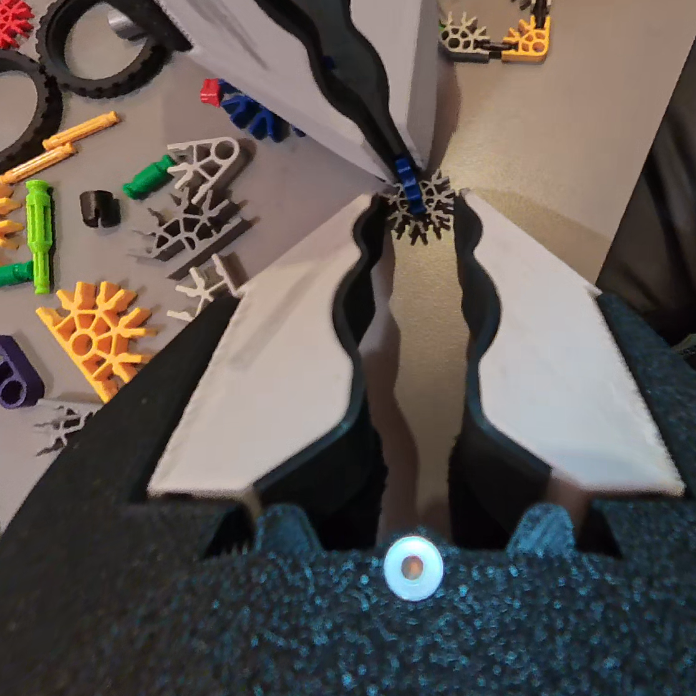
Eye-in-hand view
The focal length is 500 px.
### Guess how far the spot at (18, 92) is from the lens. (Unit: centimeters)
18.0 centimeters

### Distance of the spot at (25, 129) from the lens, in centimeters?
17.9 centimeters

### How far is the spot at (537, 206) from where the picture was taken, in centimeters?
13.9 centimeters

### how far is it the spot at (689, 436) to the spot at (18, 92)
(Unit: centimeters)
22.2 centimeters

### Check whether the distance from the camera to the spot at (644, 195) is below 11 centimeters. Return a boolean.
false

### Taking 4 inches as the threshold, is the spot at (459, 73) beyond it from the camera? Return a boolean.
true

